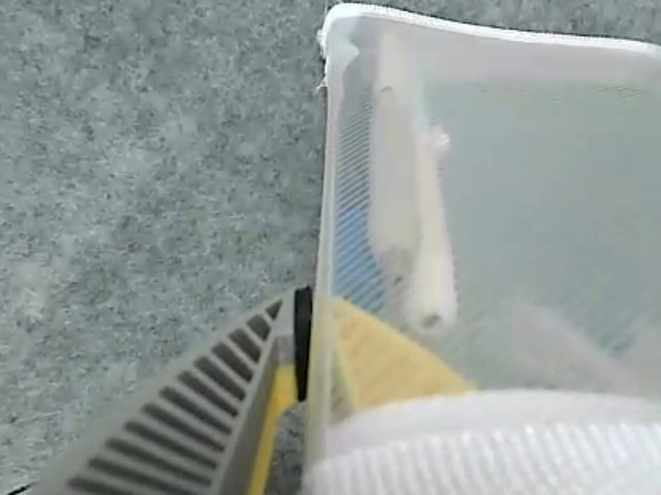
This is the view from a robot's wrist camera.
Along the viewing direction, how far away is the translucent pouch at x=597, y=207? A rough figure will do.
20cm
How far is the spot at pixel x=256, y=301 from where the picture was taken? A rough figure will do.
27cm
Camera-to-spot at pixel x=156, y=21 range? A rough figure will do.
24cm
